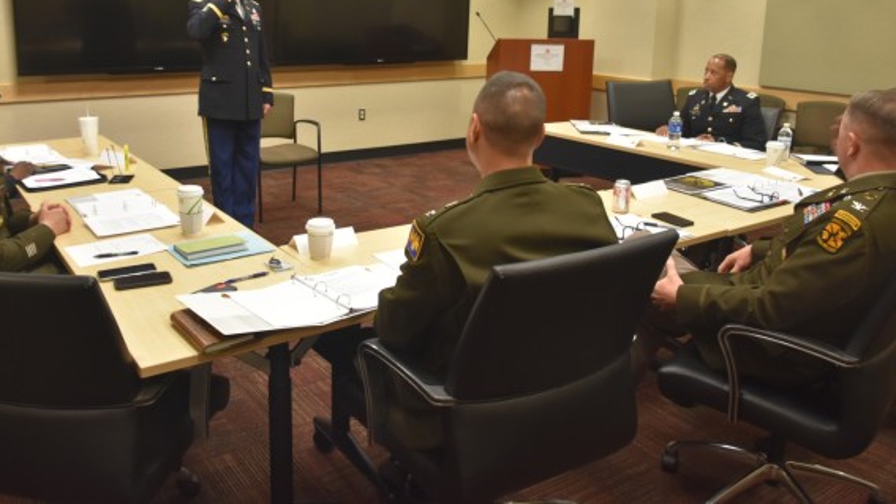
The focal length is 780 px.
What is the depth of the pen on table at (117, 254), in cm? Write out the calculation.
Endpoints: (94, 255), (139, 253)
Real size: about 12.6 cm
Size in pixels = sqrt((139 - 94)^2 + (255 - 253)^2) = 45 px
Distance from the camera = focal length * real size / size in pixels = 780 * 12.6 / 45 = 218.4 cm
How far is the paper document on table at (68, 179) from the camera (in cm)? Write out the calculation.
Endpoints: (21, 185), (101, 173)
Real size: about 32.4 cm
Size in pixels = sqrt((101 - 21)^2 + (185 - 173)^2) = 81 px
Distance from the camera = focal length * real size / size in pixels = 780 * 32.4 / 81 = 312.0 cm
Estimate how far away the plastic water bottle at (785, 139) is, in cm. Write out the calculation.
Endpoints: (787, 122), (782, 160)
Real size: about 18.7 cm
Size in pixels = sqrt((787 - 782)^2 + (160 - 122)^2) = 38 px
Distance from the camera = focal length * real size / size in pixels = 780 * 18.7 / 38 = 383.8 cm
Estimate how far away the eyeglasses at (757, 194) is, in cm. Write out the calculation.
Endpoints: (732, 189), (781, 197)
Real size: about 19.5 cm
Size in pixels = sqrt((781 - 732)^2 + (197 - 189)^2) = 50 px
Distance from the camera = focal length * real size / size in pixels = 780 * 19.5 / 50 = 304.2 cm
